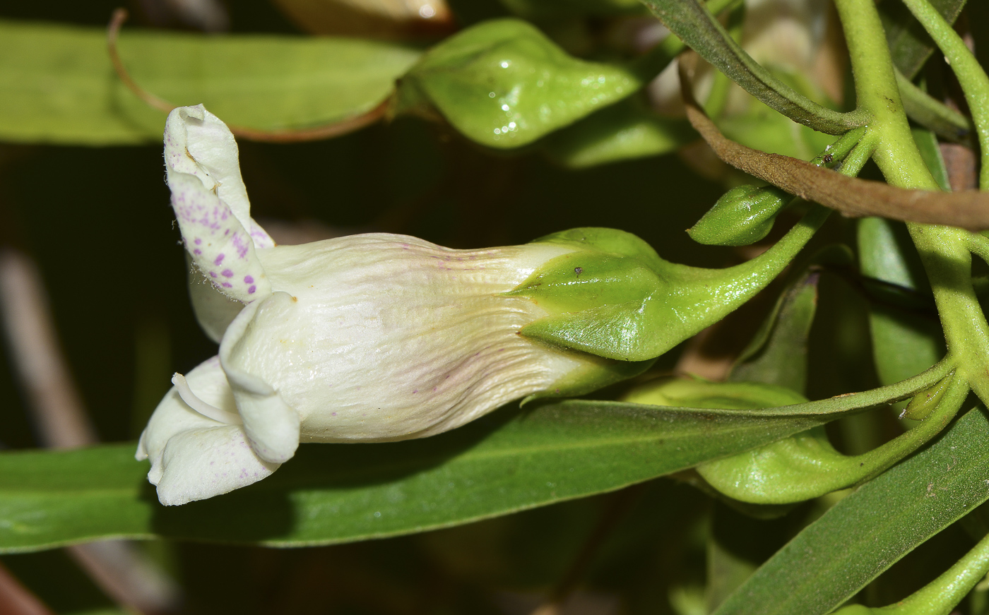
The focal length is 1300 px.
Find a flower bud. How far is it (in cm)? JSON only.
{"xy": [739, 217], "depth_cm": 6.8}
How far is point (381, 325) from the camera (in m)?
0.069
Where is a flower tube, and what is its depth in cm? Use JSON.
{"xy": [334, 335], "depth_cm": 6.8}
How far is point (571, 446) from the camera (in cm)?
7.8
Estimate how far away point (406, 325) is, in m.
0.070
